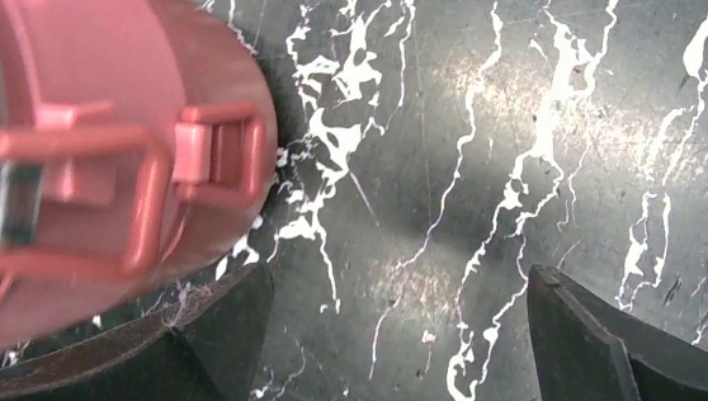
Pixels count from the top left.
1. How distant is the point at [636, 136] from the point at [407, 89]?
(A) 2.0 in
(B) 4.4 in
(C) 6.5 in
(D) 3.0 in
B
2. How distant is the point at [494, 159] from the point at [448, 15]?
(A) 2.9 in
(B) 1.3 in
A
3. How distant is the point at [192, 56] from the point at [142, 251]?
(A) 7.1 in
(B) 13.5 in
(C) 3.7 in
C
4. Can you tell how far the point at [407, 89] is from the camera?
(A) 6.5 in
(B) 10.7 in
B
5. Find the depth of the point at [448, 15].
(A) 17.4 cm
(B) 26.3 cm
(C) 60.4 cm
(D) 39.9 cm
B
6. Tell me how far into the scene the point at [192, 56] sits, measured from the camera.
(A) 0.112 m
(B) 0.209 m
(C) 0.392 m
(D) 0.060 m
B
